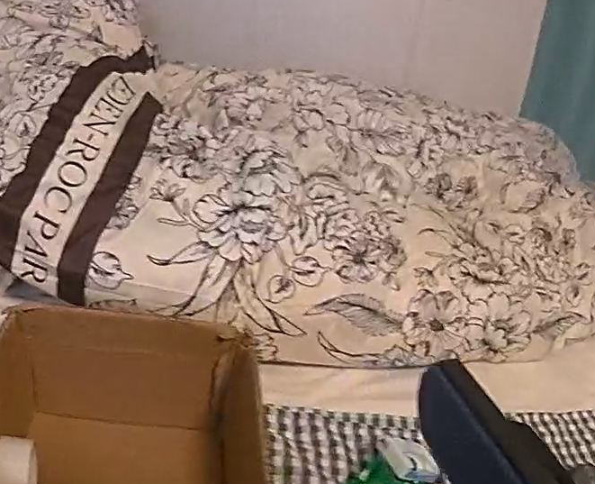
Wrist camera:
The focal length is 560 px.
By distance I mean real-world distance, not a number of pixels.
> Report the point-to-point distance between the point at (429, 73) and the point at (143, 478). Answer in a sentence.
My estimate is 1153 millimetres.
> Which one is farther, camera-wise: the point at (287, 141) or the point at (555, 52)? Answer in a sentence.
My answer is the point at (555, 52).
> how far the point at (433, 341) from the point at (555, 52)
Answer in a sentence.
My estimate is 1030 millimetres.
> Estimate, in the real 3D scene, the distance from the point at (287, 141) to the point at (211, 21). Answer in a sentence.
My estimate is 608 millimetres.
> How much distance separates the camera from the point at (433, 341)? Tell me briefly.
722 millimetres or so.
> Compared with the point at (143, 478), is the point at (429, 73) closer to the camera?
No
